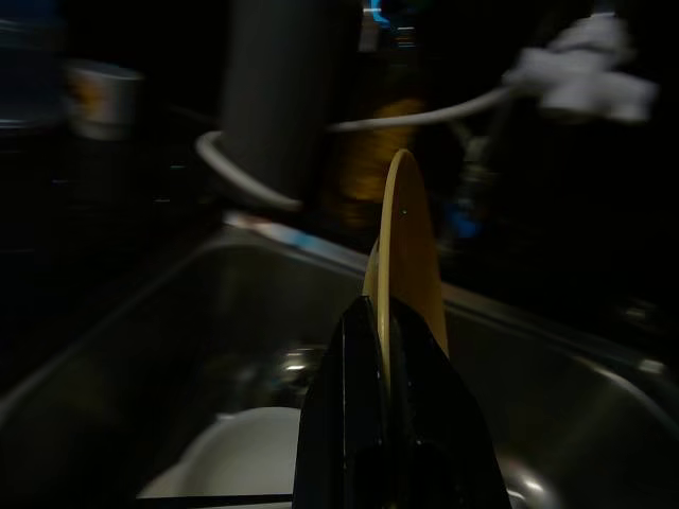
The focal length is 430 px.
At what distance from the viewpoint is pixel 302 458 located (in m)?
0.067

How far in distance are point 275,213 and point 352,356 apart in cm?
42.3

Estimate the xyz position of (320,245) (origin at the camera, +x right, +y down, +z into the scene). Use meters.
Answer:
(-0.022, 0.002, 0.491)

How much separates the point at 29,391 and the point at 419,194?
0.802 feet

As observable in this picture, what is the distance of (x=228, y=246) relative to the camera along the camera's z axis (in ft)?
1.498

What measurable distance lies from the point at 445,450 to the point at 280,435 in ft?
1.077

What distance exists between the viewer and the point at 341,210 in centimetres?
53.4

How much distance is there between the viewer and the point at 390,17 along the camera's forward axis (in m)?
0.436

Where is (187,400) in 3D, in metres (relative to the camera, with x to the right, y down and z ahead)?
(-0.159, 0.163, 0.448)

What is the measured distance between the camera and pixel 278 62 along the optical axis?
16.42 inches

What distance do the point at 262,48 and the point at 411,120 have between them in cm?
15.8

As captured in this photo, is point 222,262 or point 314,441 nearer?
point 314,441

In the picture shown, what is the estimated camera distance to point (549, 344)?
45.6cm

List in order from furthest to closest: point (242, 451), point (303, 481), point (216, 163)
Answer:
point (216, 163) → point (242, 451) → point (303, 481)

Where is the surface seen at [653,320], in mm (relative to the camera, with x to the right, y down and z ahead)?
(360, 89, 496)

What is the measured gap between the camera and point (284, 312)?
0.484 metres

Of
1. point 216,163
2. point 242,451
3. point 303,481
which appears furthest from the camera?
point 216,163

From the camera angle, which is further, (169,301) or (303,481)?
(169,301)

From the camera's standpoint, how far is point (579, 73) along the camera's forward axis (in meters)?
0.276

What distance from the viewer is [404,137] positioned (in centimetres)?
47.7

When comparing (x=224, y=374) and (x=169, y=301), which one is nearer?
(x=169, y=301)

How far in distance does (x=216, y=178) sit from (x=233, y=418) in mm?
256

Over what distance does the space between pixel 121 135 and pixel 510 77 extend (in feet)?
1.506
